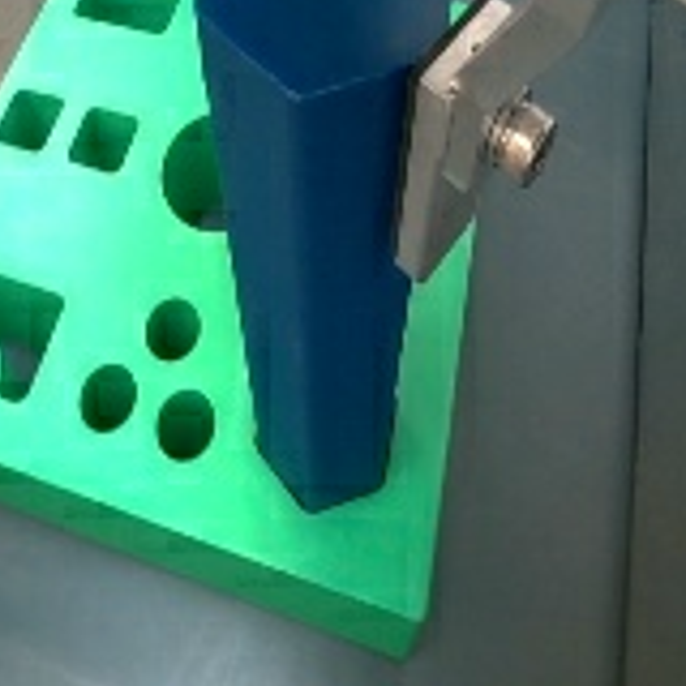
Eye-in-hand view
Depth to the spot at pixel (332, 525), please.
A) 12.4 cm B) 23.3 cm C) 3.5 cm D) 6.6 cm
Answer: B
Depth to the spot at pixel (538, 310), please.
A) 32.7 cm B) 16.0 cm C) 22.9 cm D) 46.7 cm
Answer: A
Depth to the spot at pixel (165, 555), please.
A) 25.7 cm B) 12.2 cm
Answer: A
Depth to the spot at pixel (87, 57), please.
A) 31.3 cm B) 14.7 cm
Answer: A
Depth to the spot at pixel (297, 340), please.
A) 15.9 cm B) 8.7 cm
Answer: A
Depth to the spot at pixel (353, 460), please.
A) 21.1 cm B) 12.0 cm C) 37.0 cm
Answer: A
